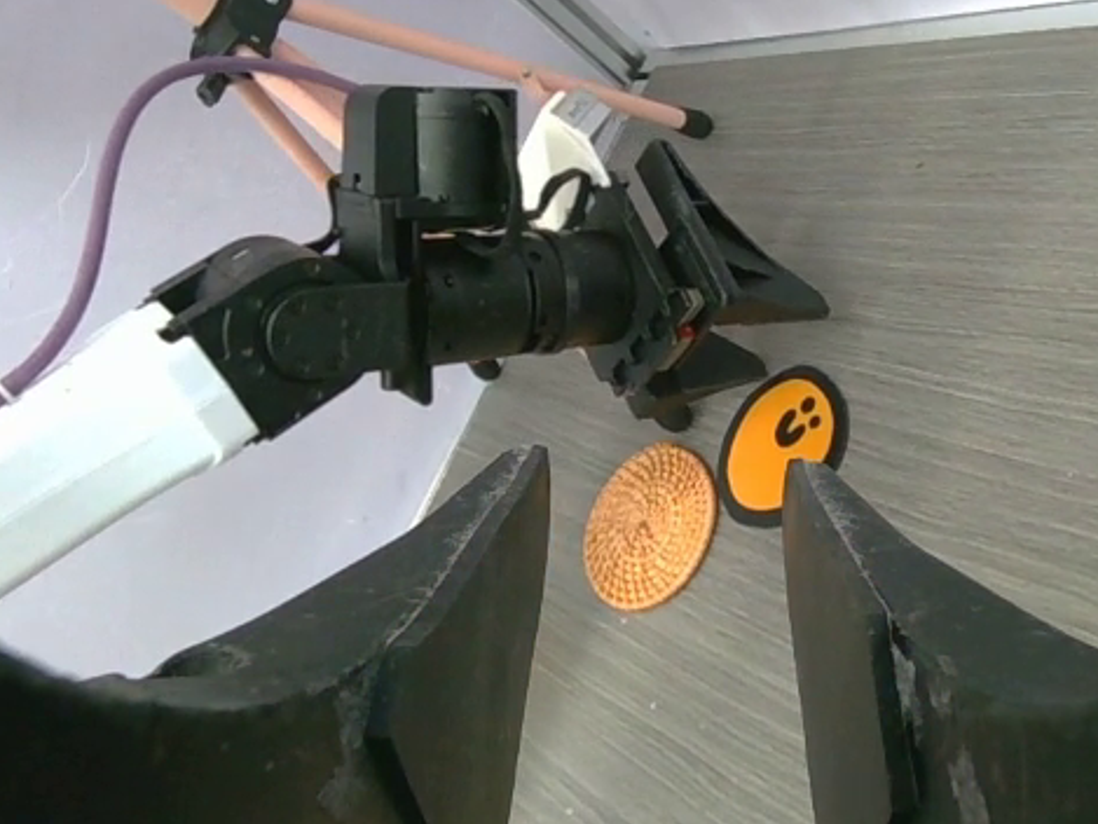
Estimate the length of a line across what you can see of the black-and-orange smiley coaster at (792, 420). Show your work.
Physical span ≈ 8.8 cm
Opposite edges: (723, 501), (838, 387)
Apparent span = √((838 - 723)² + (501 - 387)²) = 162 px
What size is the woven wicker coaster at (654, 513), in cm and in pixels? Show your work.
Physical span ≈ 9.6 cm
Opposite edges: (607, 600), (694, 455)
Apparent span = √((694 - 607)² + (600 - 455)²) = 169 px
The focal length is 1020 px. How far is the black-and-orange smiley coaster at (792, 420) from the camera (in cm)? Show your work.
Depth = focal length · physical span / apparent span = 1020 · 8.8 / 162 = 55.4 cm
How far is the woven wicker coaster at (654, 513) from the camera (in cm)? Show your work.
Depth = focal length · physical span / apparent span = 1020 · 9.6 / 169 = 57.9 cm
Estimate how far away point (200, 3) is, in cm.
47.1
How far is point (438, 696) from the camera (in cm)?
8.3
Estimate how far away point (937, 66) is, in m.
0.595
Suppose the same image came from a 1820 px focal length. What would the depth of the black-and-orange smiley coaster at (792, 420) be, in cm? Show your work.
Depth = focal length · physical span / apparent span = 1820 · 8.8 / 162 = 98.9 cm
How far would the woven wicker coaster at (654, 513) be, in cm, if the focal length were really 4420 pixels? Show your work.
Depth = focal length · physical span / apparent span = 4420 · 9.6 / 169 = 251.1 cm
